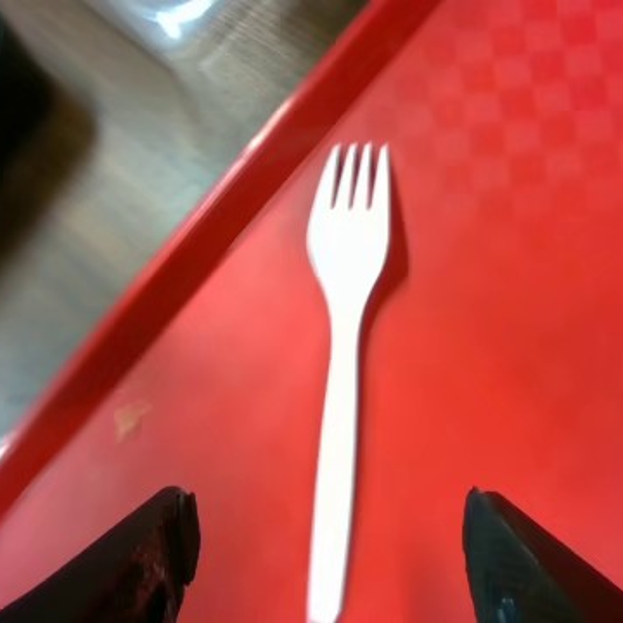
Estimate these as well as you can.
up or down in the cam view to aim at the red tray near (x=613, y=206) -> up
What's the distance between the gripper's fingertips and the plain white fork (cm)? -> 10.3
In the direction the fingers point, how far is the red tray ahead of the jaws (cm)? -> 12.3
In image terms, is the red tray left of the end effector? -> No.
